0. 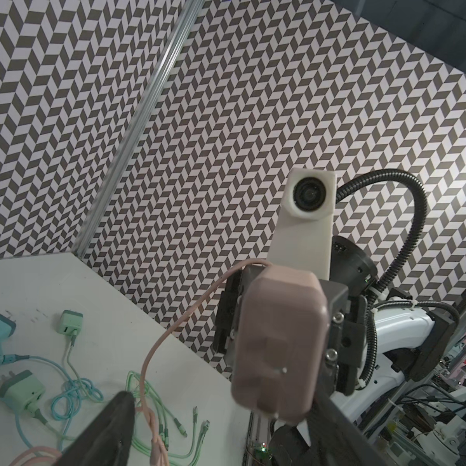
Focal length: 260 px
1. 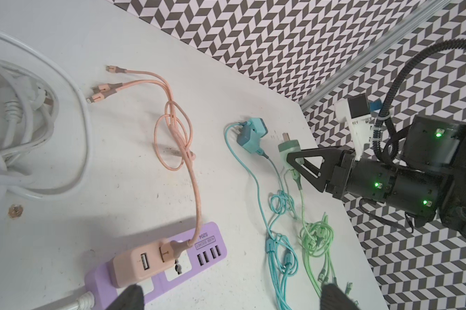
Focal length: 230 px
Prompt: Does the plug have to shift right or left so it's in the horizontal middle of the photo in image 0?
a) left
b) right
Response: b)

